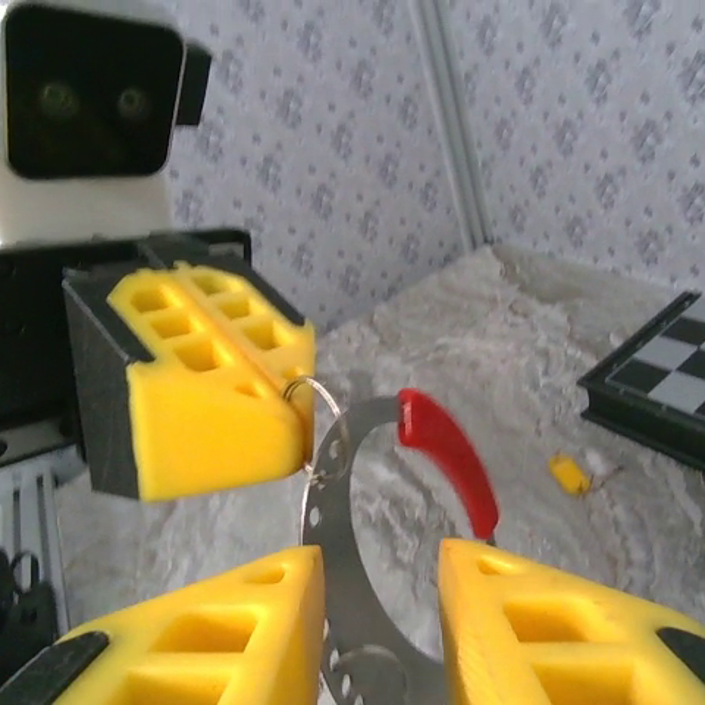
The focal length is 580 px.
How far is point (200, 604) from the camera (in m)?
0.07
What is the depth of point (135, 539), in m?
0.58
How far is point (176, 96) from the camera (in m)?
0.15
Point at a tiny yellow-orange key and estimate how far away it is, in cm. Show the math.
Position in the image: (570, 473)
Opposite edges: (551, 458), (585, 491)
Apparent size = √((585 − 551)² + (491 − 458)²) = 47 px
True size ≈ 4.2 cm
Depth = focal length × true size / apparent size = 580 × 4.2 / 47 = 51.8 cm
